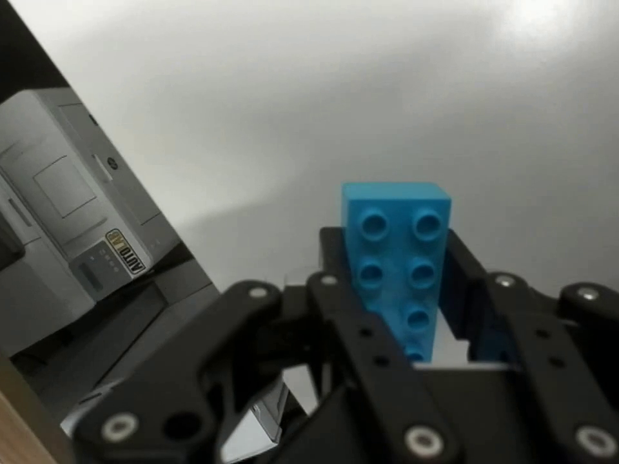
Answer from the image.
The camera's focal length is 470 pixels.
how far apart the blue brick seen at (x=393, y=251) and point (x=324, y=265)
2.5 centimeters

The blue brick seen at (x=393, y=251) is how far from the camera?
15.0 centimeters

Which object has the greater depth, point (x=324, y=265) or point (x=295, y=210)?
point (x=295, y=210)

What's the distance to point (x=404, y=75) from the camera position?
17.3 centimeters

